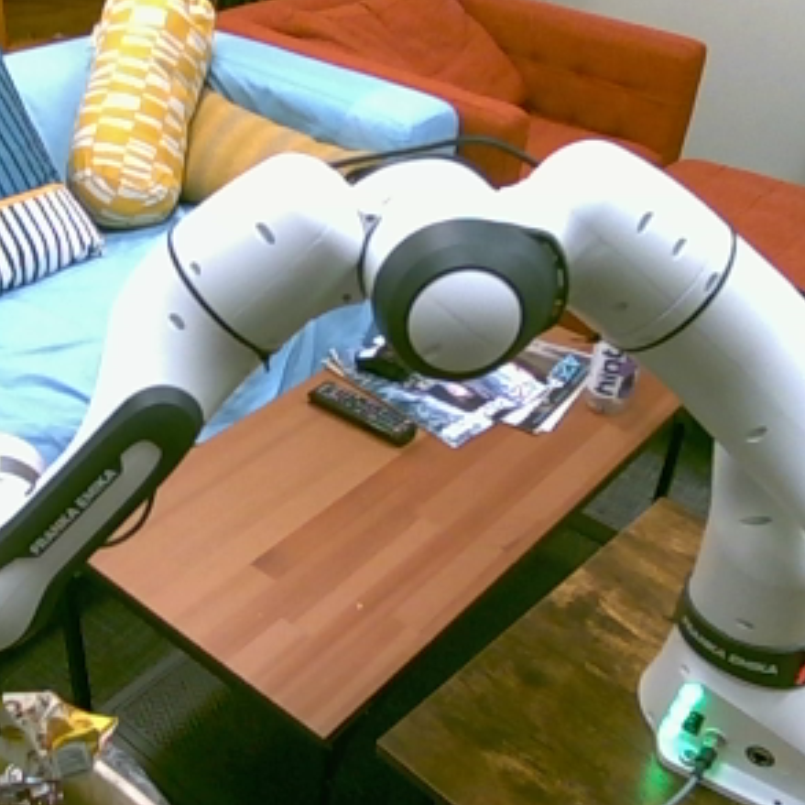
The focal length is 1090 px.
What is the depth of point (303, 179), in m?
0.70
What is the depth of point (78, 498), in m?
0.73
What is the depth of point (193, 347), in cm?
72.5
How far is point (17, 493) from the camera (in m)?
0.81
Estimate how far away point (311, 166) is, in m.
0.72
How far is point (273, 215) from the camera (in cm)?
70.0
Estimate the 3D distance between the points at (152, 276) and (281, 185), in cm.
10.7
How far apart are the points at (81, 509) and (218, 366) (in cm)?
13.2
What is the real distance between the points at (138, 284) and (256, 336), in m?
0.09
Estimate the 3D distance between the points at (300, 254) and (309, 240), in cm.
1.0
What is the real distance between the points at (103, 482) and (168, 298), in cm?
12.9
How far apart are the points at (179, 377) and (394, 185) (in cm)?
19.7
